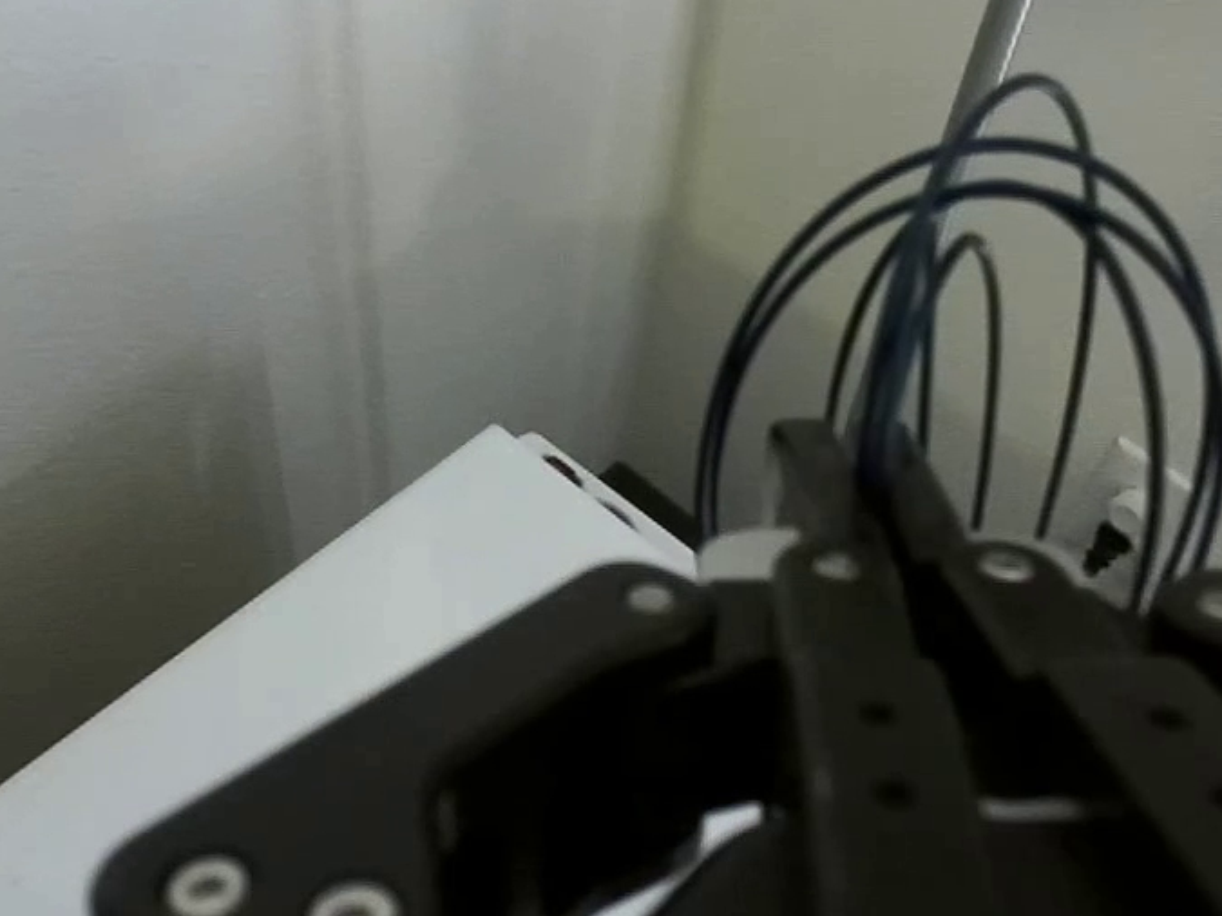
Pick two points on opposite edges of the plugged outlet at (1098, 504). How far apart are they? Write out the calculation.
Physical size ≈ 6.0 cm
Edge pixels: (1071, 486), (1144, 535)
Apparent size = √((1144 − 1071)² + (535 − 486)²) = 88 px
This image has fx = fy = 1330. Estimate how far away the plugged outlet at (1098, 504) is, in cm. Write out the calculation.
Depth = focal length × physical size / apparent size = 1330 × 6.0 / 88 = 90.7 cm
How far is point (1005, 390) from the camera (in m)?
0.969
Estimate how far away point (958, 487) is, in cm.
104.9
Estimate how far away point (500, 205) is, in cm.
94.4
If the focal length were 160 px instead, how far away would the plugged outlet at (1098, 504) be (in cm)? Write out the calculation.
Depth = focal length × physical size / apparent size = 160 × 6.0 / 88 = 10.9 cm
